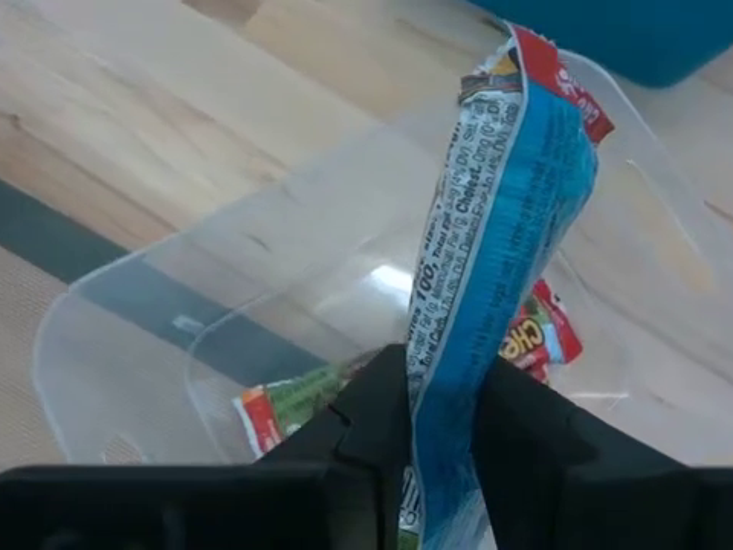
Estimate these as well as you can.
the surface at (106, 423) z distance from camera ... 21.8cm
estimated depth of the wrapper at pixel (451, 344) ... 8.4cm
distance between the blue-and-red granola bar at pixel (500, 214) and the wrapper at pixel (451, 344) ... 2.3cm
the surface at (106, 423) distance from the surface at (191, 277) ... 7.2cm
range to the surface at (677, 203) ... 23.6cm
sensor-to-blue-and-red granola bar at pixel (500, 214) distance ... 7.9cm
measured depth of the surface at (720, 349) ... 22.0cm
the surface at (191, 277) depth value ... 23.2cm
